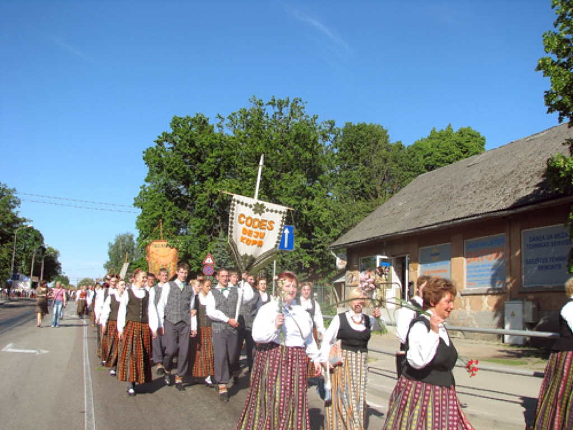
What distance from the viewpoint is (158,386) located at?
882 cm

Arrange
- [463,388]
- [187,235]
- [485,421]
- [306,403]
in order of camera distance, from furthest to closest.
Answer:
[187,235] → [463,388] → [485,421] → [306,403]

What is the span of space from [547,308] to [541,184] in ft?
10.5

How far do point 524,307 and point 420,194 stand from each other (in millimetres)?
8942

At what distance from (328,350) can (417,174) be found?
32.8 meters

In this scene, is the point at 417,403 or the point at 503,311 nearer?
the point at 417,403

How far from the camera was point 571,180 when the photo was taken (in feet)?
30.8

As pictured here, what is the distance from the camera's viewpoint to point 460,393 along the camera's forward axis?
7.61 m

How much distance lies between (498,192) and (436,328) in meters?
13.1

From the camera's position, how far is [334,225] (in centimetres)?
3406

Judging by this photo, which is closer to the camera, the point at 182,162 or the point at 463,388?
the point at 463,388

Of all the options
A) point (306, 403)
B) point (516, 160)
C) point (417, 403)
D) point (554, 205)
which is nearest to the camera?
point (417, 403)

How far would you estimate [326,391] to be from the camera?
214 inches

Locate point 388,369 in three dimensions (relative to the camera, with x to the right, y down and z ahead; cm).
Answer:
(186, 281, 962)

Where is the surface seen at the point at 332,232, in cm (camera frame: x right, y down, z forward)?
(290, 112, 3353)

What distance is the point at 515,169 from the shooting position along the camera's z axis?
1641 centimetres

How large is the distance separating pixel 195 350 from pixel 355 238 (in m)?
14.4

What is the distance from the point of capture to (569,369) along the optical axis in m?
4.99

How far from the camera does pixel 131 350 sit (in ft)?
26.5

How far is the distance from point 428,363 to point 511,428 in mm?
3365

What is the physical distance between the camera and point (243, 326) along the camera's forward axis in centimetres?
927

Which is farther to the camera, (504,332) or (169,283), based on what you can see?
(169,283)

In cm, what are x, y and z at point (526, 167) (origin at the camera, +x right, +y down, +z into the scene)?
(714, -141, 1572)
